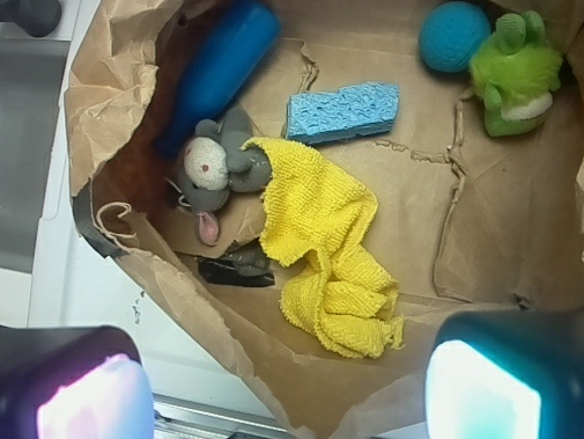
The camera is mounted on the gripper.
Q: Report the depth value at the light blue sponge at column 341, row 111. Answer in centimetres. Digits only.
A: 22.2
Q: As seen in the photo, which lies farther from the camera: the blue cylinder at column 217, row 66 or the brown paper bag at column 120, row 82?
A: blue cylinder
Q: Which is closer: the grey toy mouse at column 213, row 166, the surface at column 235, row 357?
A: surface at column 235, row 357
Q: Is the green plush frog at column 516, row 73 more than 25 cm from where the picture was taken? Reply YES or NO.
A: NO.
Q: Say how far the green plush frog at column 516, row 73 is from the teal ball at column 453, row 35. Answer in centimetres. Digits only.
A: 4.2
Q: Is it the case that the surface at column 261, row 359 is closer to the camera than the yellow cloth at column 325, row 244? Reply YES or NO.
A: YES.
